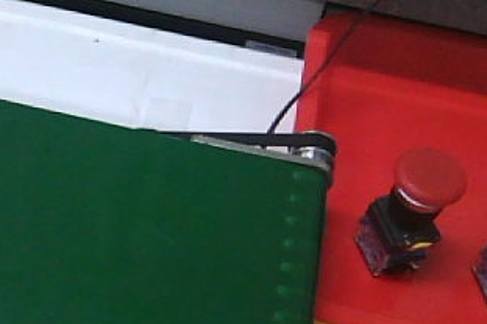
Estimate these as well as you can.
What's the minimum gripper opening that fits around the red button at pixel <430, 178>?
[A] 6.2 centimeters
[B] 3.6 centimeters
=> [B]
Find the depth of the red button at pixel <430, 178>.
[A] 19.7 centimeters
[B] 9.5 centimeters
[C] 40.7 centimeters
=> [C]
